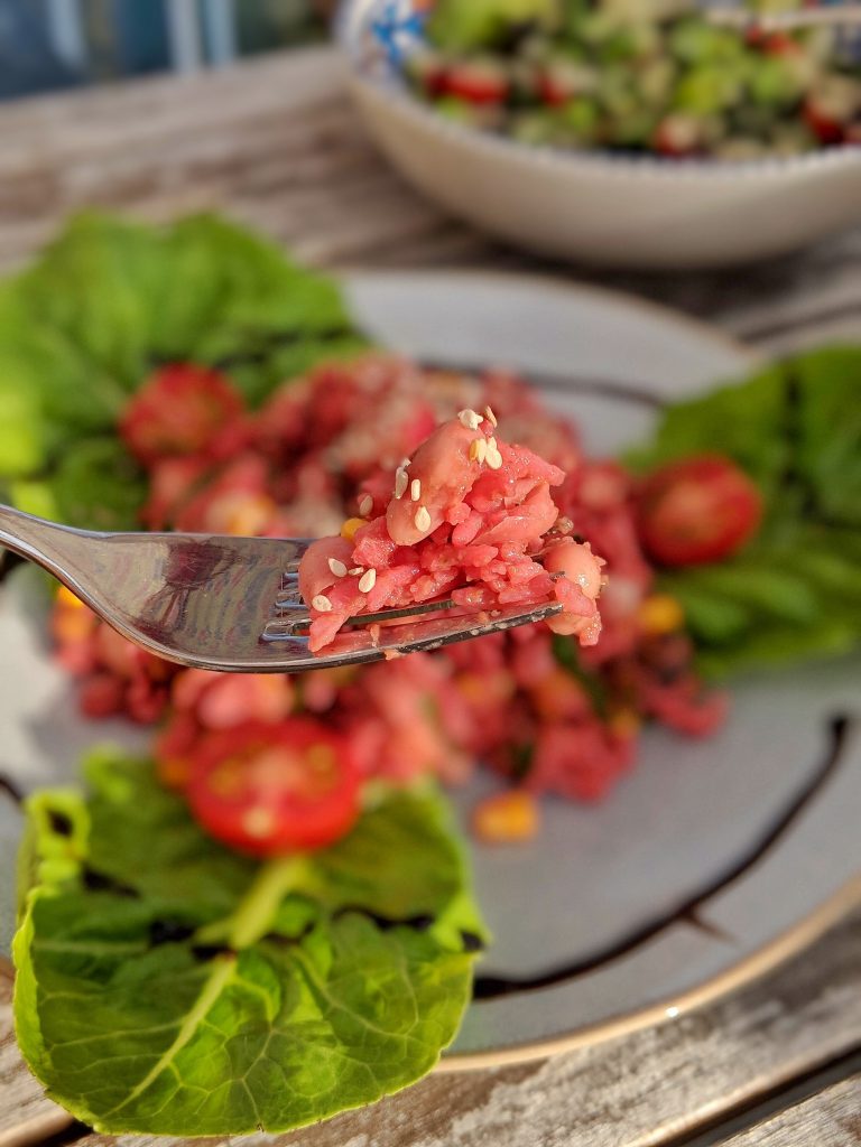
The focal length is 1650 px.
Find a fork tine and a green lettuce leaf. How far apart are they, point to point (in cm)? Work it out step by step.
Fork tine: pixel (423, 636), depth ≈ 23.6 cm
Green lettuce leaf: pixel (231, 962), depth ≈ 25.7 cm
Gap across the image ≈ 6.0 cm
Depth gap = 25.7 − 23.6 = 2.1 cm
Total distance = √(gap across the image² + depth gap²) = √(6.0² + 2.1²) = 6.4 cm
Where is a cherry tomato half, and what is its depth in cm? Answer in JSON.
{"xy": [274, 785], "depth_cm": 28.3}
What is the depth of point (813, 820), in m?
0.28
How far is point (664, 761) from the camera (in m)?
0.31
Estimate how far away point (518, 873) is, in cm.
28.8
